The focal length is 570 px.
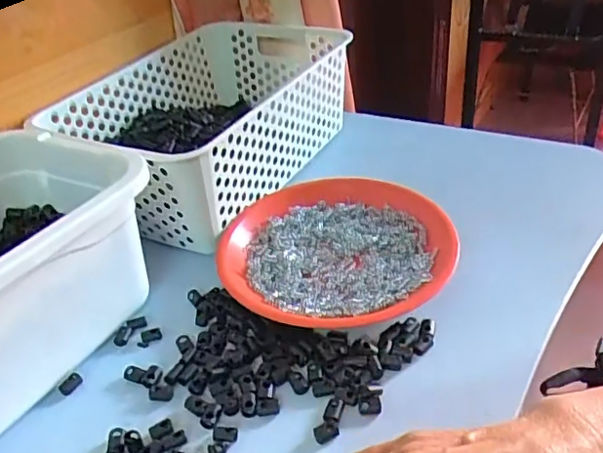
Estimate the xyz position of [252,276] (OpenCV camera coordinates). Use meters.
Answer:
(-0.040, 0.041, 0.467)

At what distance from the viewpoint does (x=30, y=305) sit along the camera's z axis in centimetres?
35.4

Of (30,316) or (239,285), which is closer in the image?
(30,316)

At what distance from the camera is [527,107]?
2.179 m

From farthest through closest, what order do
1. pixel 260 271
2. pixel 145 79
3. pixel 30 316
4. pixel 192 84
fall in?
pixel 192 84 > pixel 145 79 > pixel 260 271 > pixel 30 316

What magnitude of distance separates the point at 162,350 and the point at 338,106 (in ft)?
1.149

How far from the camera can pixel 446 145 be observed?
2.198 feet

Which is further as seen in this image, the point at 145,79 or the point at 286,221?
the point at 145,79

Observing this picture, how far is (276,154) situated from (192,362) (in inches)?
9.11

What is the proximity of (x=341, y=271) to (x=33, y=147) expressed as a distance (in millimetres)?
280

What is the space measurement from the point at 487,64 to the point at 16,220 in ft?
5.367

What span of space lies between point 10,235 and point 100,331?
13.5cm

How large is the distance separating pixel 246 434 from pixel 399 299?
15.4cm

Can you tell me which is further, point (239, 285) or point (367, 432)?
point (239, 285)

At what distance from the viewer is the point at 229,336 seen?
429 millimetres

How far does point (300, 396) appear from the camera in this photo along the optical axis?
0.381 metres

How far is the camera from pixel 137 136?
22.28 inches

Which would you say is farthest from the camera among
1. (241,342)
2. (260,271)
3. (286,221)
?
(286,221)

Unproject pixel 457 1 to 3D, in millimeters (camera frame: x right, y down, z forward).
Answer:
(448, -647, 1641)

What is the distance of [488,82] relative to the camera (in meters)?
1.914

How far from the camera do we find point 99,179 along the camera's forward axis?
455 mm

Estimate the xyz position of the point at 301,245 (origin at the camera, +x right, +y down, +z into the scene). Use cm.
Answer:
(0.0, 1.7, 49.8)

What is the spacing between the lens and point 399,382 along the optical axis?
38.7cm
